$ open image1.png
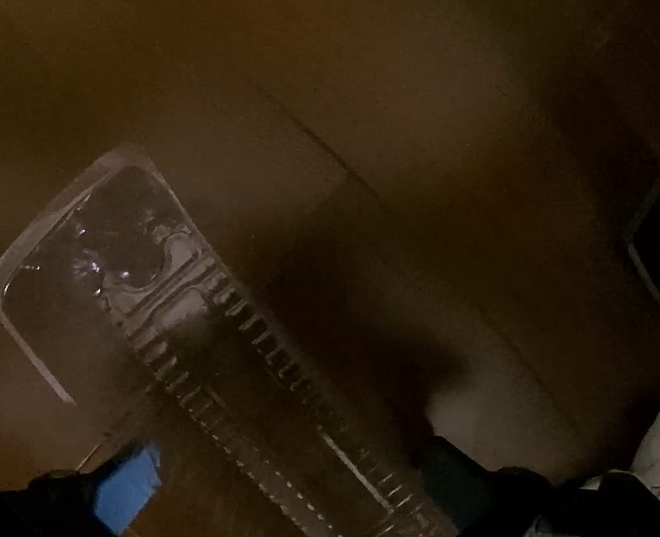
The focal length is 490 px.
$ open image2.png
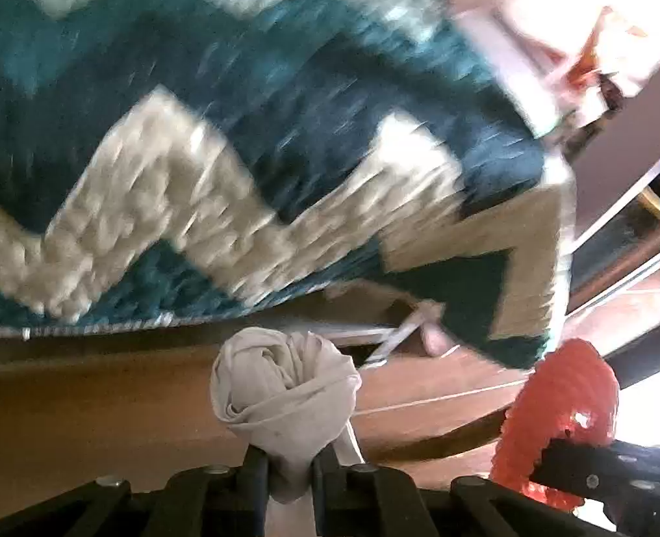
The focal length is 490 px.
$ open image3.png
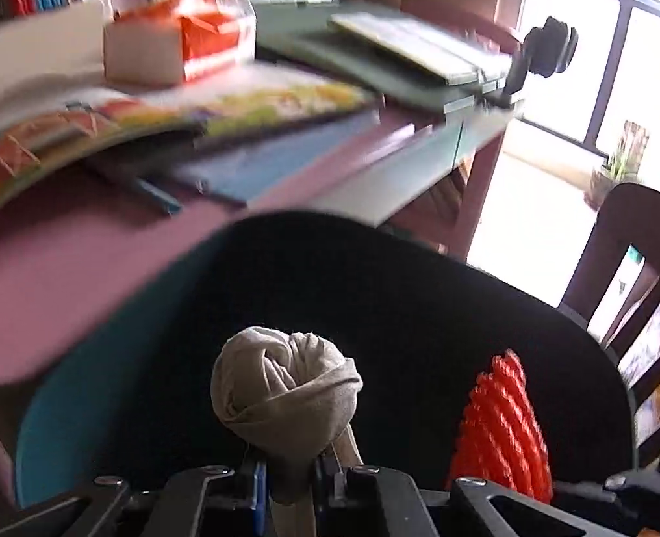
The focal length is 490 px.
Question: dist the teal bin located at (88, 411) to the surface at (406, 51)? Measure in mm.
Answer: 509

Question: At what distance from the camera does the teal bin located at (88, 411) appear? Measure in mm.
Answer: 173

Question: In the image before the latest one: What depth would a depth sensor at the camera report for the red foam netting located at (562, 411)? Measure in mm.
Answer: 184

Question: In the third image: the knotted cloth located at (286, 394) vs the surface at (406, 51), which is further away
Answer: surface at (406, 51)

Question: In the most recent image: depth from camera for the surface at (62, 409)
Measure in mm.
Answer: 153

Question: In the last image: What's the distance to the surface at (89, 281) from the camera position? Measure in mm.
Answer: 205

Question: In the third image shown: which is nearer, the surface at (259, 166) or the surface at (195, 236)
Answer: surface at (195, 236)

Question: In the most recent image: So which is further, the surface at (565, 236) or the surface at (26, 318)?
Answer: surface at (565, 236)

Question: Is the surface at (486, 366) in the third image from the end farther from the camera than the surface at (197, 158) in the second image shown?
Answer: No

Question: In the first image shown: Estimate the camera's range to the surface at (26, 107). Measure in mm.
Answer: 138

